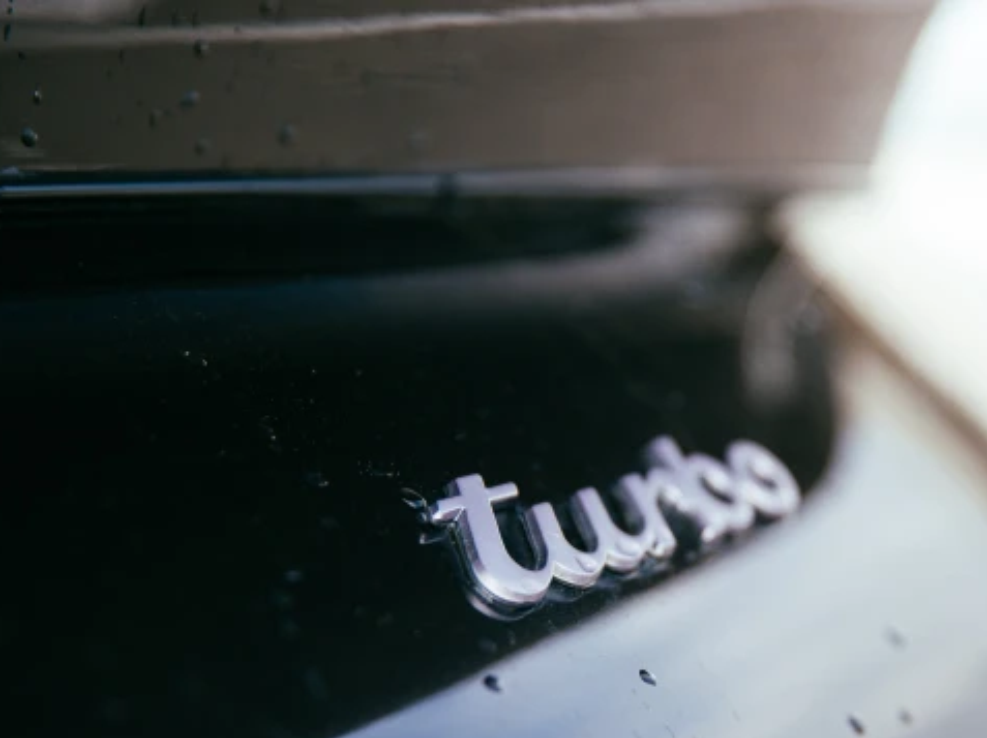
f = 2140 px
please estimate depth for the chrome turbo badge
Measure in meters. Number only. 0.589
